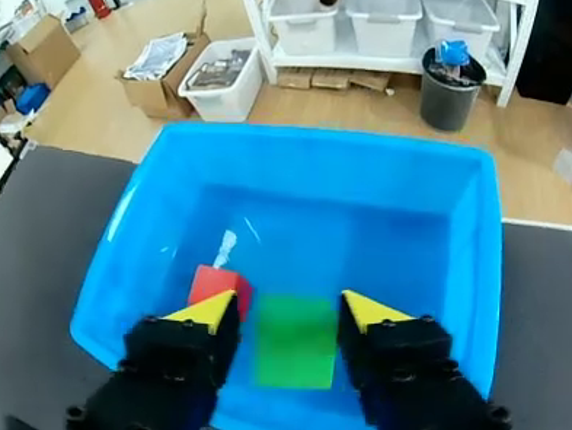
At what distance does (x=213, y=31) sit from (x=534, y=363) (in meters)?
2.210

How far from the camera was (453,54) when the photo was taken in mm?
869

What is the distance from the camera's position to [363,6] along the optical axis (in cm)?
101.0

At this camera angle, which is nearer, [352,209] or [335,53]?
[352,209]

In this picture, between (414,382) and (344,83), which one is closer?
(414,382)

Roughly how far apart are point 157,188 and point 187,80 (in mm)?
1246

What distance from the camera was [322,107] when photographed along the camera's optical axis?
125.9 cm

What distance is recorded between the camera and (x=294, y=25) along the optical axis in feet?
3.544

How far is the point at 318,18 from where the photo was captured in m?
1.008

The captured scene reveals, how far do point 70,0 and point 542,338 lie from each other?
16.841ft

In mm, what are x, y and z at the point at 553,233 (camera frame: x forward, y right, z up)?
(173, 208, -22)

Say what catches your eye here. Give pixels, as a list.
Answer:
- red cube [219, 283]
- green cube [297, 344]

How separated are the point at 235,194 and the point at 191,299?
9.6 centimetres

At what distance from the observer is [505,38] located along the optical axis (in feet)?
2.987

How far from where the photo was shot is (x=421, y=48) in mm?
1016

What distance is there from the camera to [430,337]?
3.03 inches

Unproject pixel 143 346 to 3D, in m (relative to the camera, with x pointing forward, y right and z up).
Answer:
(0.078, -0.042, -0.039)

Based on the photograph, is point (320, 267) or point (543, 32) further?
point (543, 32)
